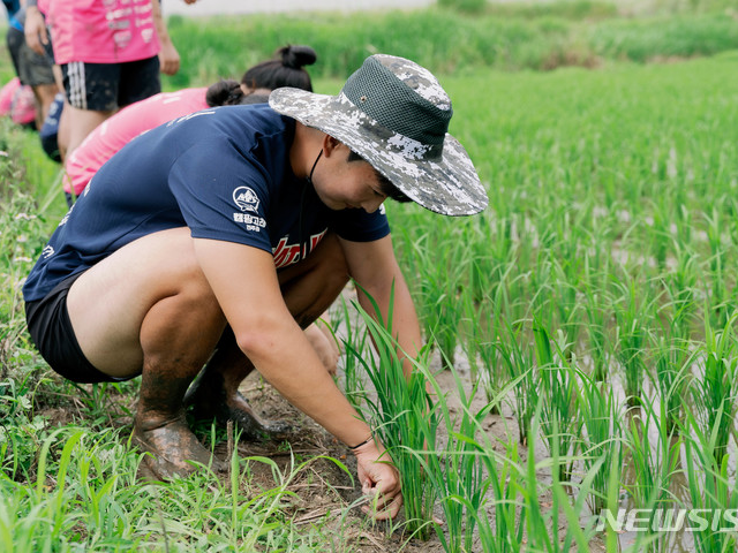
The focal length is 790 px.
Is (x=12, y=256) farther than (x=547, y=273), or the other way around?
(x=12, y=256)

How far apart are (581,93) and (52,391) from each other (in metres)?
8.01

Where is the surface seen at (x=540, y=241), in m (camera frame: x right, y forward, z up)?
(0.63, 2.92, 0.13)

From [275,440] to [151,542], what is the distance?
2.08 ft

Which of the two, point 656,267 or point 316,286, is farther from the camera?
point 656,267

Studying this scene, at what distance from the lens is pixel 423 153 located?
1622 millimetres

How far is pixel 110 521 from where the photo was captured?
4.58 ft

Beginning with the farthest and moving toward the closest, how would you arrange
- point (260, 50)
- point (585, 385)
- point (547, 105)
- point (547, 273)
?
point (260, 50), point (547, 105), point (547, 273), point (585, 385)

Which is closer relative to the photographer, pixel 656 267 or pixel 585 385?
pixel 585 385

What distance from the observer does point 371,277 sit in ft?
6.48

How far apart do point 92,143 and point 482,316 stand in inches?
60.8

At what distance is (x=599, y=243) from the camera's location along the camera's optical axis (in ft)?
9.42

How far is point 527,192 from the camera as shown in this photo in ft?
13.0

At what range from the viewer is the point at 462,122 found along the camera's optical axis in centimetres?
643

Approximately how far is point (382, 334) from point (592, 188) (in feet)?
8.46

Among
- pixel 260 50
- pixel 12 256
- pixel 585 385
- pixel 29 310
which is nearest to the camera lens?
pixel 585 385

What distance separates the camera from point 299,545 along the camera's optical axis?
1591mm

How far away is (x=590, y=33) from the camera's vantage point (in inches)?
676

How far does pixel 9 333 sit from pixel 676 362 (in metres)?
1.76

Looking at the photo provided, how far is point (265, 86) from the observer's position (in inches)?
105

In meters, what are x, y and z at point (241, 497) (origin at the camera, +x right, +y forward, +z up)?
(-0.28, 1.72, -0.48)

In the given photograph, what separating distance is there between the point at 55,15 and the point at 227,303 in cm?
247

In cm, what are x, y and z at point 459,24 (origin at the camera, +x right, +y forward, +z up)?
(178, 1554, 497)
